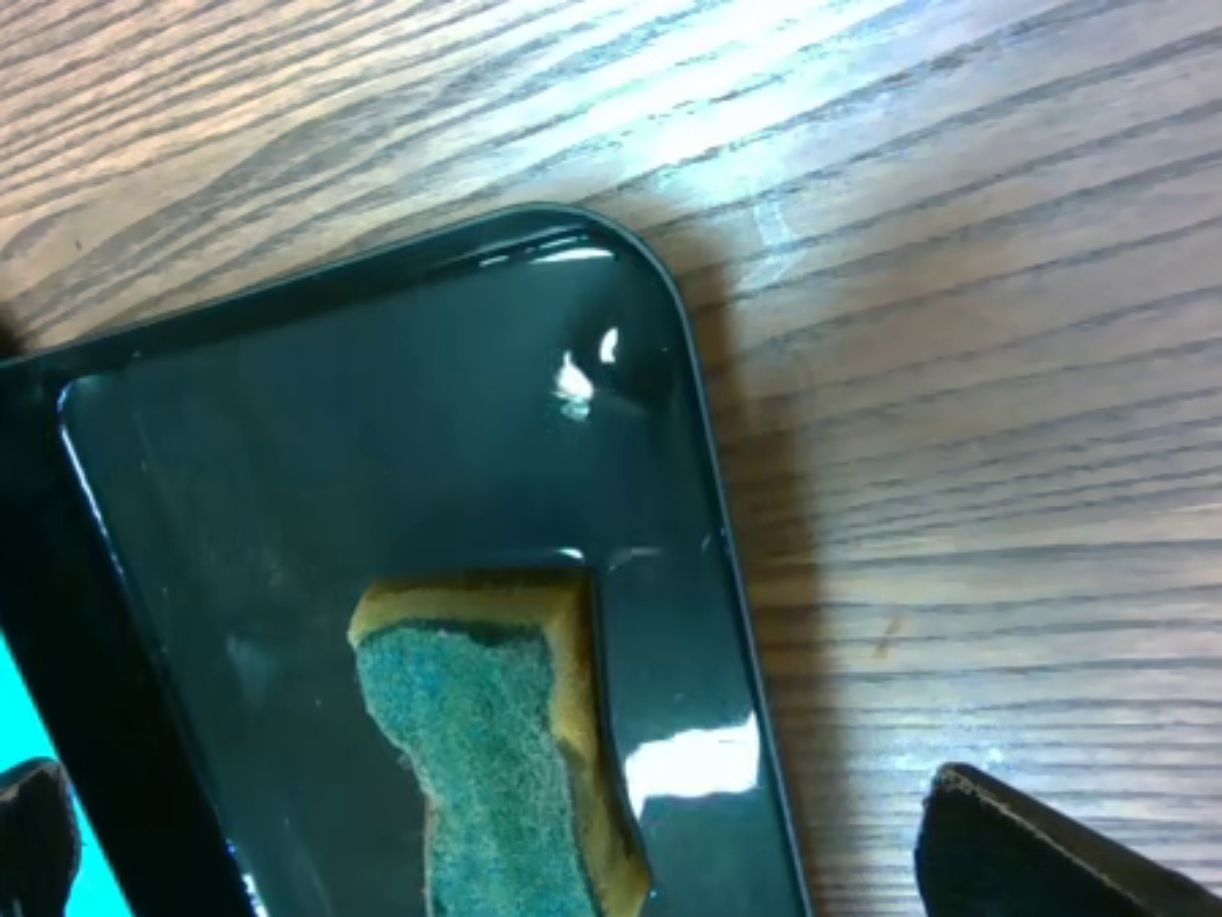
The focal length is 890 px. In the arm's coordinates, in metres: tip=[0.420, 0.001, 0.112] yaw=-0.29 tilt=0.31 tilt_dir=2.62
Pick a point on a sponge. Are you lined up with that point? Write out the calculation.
Sponge: at (496, 776)
Going straight down, the gripper lands at: (647, 472)
Offset right in the image ≈ -0.026 m
Offset up in the image ≈ -0.067 m
Image right, in the arm's axes = (cos(yaw), sin(yaw)) = (cos(-0.29), sin(-0.29)) = (0.958, -0.286)
Image up, in the arm's axes = (-sin(yaw), cos(yaw)) = (0.286, 0.958)
Move = offset right * image right + offset up * image up = -0.026 * (0.958, -0.286) + (-0.067) * (0.286, 0.958) = (-0.044, -0.057) m
Goal = tip + move = (0.420, 0.001) + (-0.044, -0.057) = (0.376, -0.056) m
Length of the move = sqrt((-0.044)^2 + (-0.057)^2) = 0.072 m
Lined up (within 0.02 m)? 0.072 >= 0.02, so no
